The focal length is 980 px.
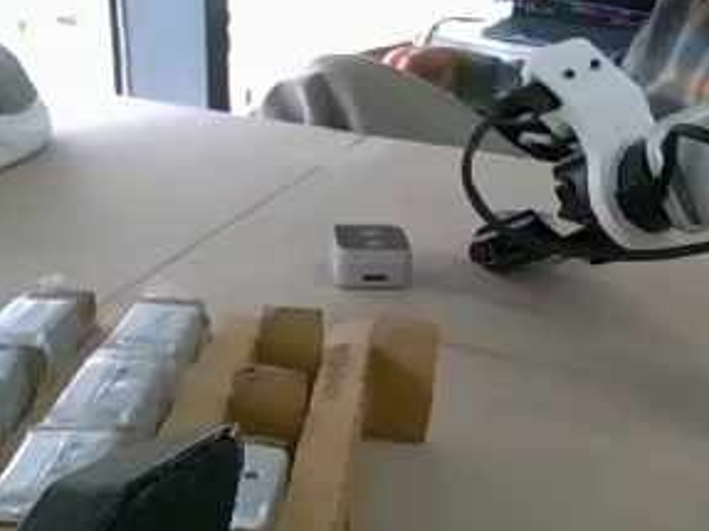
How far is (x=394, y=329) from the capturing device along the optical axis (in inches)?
14.22

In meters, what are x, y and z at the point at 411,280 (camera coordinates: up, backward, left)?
(-0.009, -0.518, -0.031)

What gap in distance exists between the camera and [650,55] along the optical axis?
977mm

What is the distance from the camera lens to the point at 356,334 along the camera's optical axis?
36.7 centimetres

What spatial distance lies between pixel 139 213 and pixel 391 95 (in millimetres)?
374

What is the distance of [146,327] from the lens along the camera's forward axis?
348 millimetres

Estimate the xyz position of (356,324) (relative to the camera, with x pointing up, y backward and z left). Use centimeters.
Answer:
(-2.3, -37.3, -0.2)

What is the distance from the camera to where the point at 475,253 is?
21.30 inches

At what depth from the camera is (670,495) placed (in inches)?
13.35

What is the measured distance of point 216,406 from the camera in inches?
12.70

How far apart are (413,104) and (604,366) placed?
51.6 cm

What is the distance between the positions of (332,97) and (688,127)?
20.90 inches

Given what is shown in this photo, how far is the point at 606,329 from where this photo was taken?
470 mm

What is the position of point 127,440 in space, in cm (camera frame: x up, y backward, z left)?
(-5.1, -28.4, 6.4)

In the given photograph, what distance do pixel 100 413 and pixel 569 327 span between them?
0.26m

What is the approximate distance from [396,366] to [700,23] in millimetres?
713

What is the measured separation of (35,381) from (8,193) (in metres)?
0.31

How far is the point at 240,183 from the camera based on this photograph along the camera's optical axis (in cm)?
65.3
